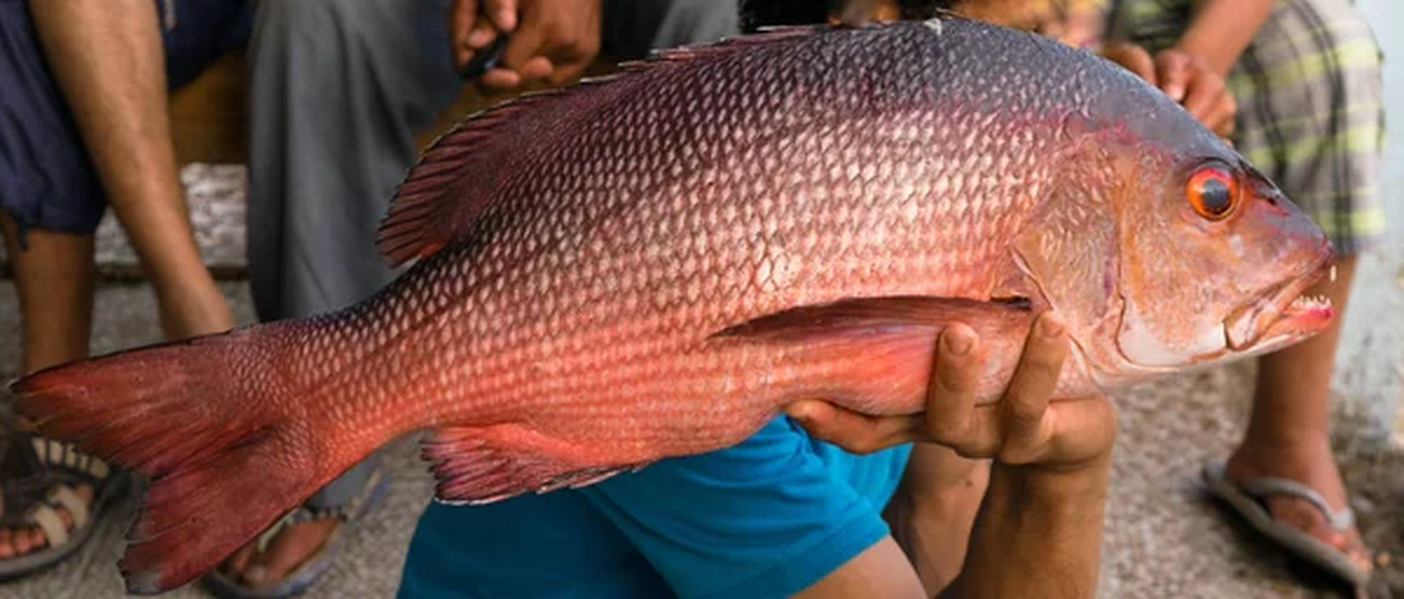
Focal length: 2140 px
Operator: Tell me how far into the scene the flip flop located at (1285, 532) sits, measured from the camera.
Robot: 2.2 m
